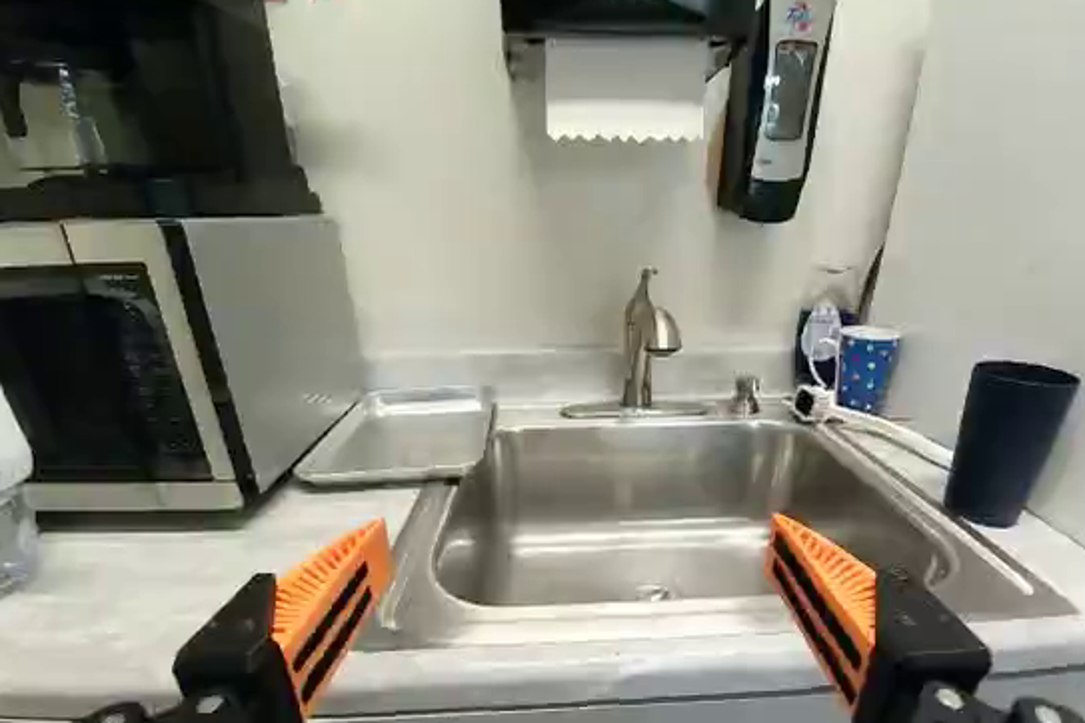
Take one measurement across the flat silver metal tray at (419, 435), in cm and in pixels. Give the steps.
Actual size ≈ 24.3 cm
Edges: (323, 440), (490, 432)
Apparent size = √((490 − 323)² + (440 − 432)²) = 167 px
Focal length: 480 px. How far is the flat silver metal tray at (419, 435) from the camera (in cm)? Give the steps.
Depth = focal length × actual size ÷ apparent size = 480 × 24.3 ÷ 167 = 69.8 cm
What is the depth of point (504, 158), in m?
0.769
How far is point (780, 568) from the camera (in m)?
0.170
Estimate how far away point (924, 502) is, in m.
0.568
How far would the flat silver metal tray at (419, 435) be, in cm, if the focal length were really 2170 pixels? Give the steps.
Depth = focal length × actual size ÷ apparent size = 2170 × 24.3 ÷ 167 = 315.8 cm
